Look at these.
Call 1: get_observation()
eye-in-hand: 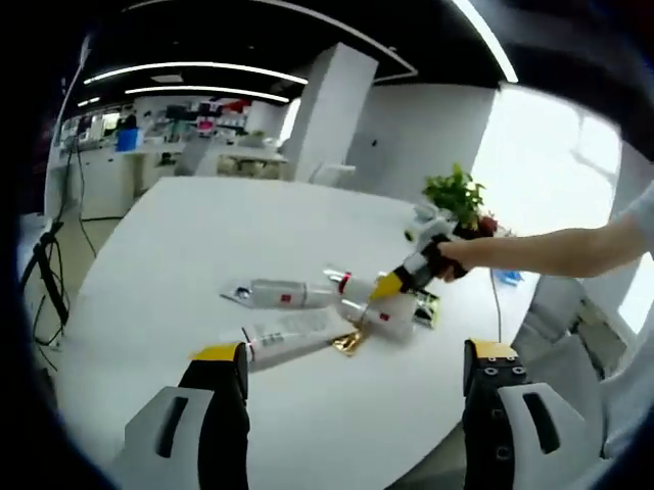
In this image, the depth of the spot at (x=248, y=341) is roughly twenty centimetres.
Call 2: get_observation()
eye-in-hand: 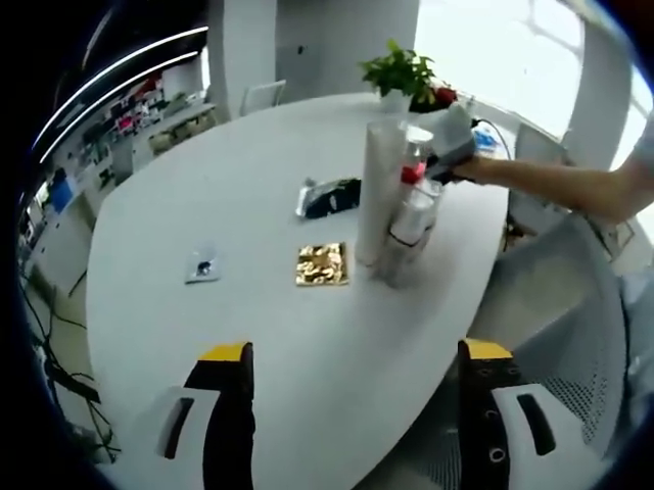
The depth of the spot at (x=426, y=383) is eighteen centimetres.
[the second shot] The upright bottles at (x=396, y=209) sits nineteen centimetres from the camera.
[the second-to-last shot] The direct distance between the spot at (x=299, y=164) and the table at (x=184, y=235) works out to two hundred forty centimetres.
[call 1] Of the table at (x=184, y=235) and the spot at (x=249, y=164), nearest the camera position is the table at (x=184, y=235).
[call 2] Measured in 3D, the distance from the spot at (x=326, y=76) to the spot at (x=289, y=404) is two hundred ninety-nine centimetres.
